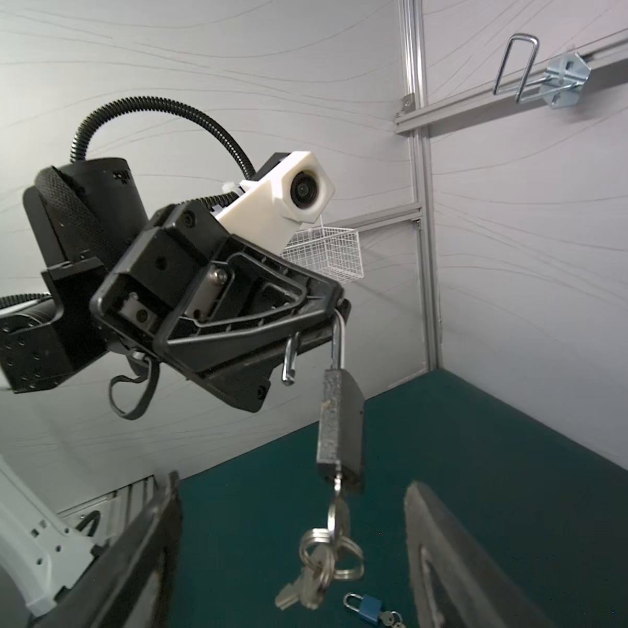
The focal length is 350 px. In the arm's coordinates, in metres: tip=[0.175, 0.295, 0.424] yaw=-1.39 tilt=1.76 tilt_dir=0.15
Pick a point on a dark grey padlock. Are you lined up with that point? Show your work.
Dark grey padlock: at (341, 424)
Where the gripper would land if lowered straight down: below the picture
Error right in the picture ~ 0.017 m
Error up in the picture ~ 0.018 m
Picture right, in the arm's axes = (cos(yaw), sin(yaw)) = (cos(-1.39), sin(-1.39)) = (0.180, -0.984)
Picture up, in the arm's axes = (-sin(yaw), cos(yaw)) = (0.984, 0.180)
Move = error right * picture right + error up * picture up = 0.017 * (0.180, -0.984) + 0.018 * (0.984, 0.180) = (0.021, -0.013) m
New position = tip + move = (0.175, 0.295) + (0.021, -0.013) = (0.196, 0.282) m
Distance to move = sqrt(0.021**2 + (-0.013)**2) = 0.025 m
Lined up (within 0.02 m)? 0.025 >= 0.02, so no
